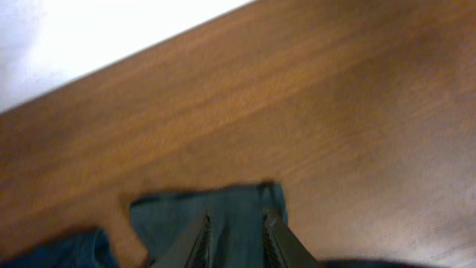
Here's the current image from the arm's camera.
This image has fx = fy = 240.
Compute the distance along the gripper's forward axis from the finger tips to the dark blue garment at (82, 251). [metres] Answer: 0.117 metres
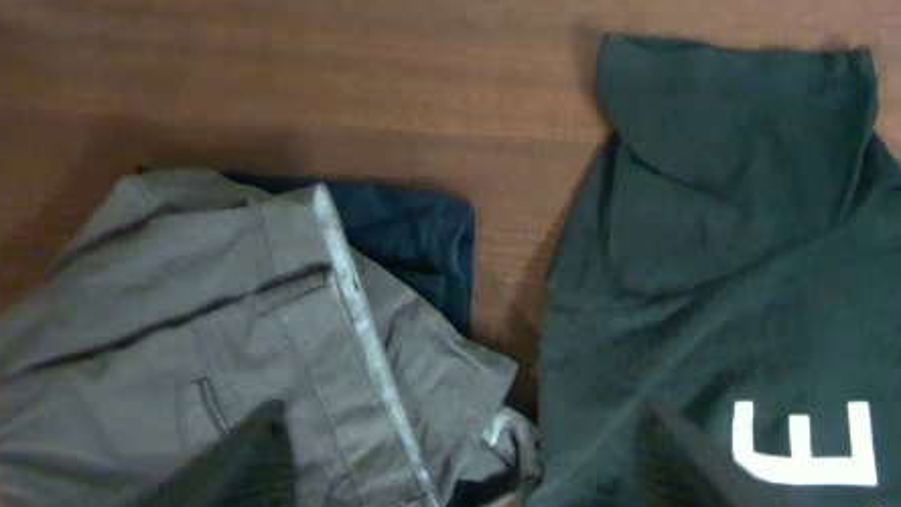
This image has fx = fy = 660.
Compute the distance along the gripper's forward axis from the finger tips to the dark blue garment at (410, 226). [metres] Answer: 0.324 metres
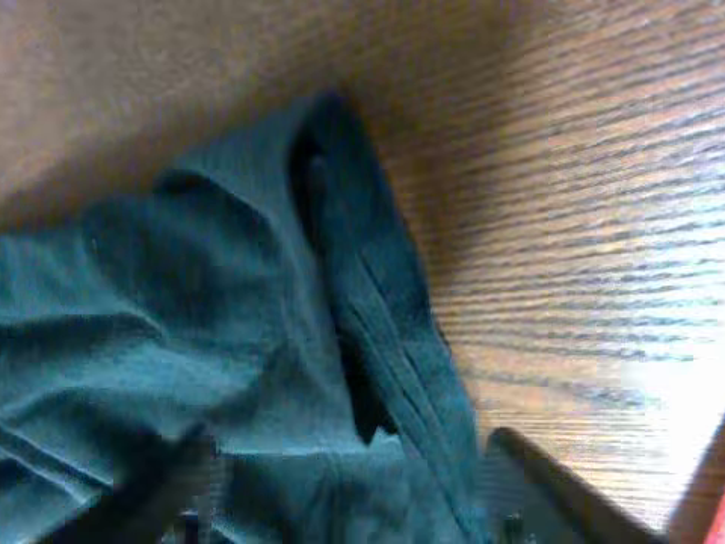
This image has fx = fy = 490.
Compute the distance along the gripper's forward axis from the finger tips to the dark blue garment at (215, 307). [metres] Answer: 0.059 metres
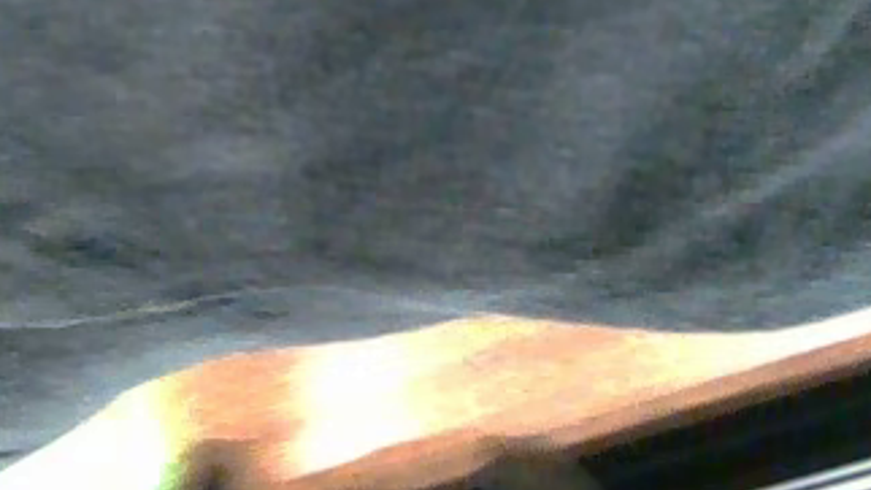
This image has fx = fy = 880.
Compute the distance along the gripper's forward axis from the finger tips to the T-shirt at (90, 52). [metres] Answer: 0.014 metres
